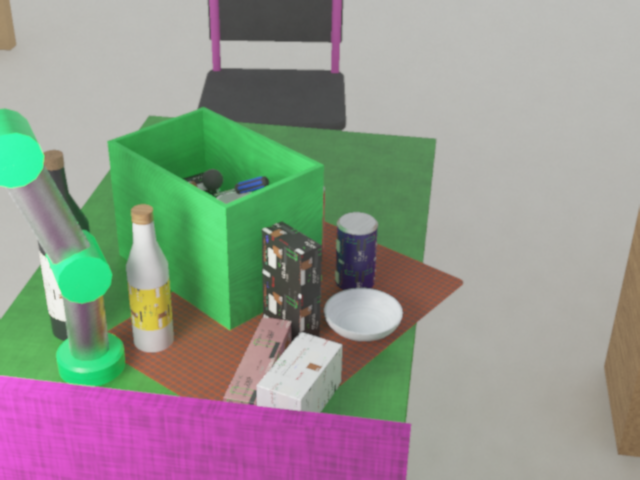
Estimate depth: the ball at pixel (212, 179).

5.2 feet.

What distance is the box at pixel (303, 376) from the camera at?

4.3 feet.

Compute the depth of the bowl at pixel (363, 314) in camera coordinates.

5.0 feet.

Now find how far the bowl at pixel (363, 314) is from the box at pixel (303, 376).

0.9 feet.

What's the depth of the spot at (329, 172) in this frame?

6.4 feet.

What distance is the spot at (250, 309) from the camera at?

5.0 feet.

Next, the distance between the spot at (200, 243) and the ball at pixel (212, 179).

0.5 feet.

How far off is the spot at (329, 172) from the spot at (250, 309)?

1.7 feet.

